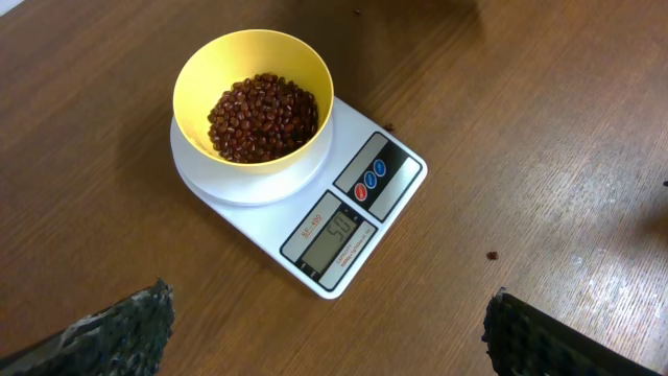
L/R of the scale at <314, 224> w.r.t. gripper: left
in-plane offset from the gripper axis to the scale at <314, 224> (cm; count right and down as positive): -2, 8
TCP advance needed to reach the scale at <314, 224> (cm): 17
